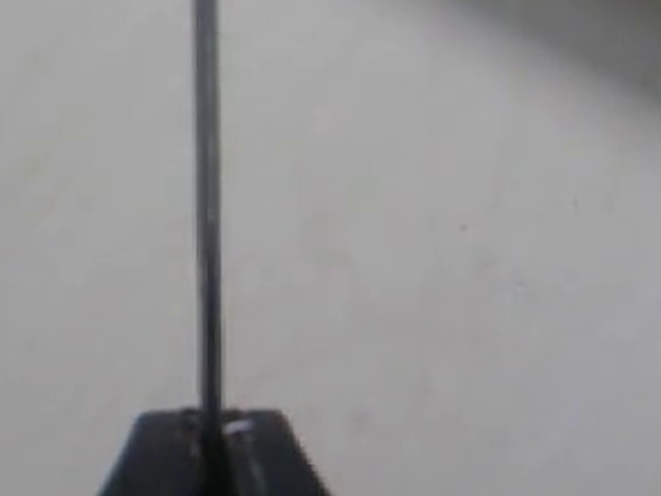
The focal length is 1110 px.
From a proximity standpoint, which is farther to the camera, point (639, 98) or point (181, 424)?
point (639, 98)

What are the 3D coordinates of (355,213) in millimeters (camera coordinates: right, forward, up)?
(4, 192, 6)

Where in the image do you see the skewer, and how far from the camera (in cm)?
[204,48], 20.7 cm

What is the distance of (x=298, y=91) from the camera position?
20.2 cm

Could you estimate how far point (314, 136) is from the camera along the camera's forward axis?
198 mm

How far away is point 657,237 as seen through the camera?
0.582ft

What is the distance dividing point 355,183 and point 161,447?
0.10m

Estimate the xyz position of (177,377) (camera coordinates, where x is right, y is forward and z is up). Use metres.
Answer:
(-0.026, 0.191, -0.022)

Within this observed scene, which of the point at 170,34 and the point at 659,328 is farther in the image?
the point at 170,34

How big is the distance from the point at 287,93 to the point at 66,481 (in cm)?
7.9

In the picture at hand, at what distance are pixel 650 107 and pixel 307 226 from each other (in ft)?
0.19

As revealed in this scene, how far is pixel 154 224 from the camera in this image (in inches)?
7.92

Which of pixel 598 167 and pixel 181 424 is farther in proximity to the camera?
pixel 598 167

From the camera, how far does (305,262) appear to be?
191 mm

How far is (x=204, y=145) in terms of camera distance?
0.658 ft

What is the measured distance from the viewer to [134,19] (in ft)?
0.71

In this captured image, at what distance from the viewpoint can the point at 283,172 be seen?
197 mm

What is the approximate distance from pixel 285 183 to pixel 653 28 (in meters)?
0.07
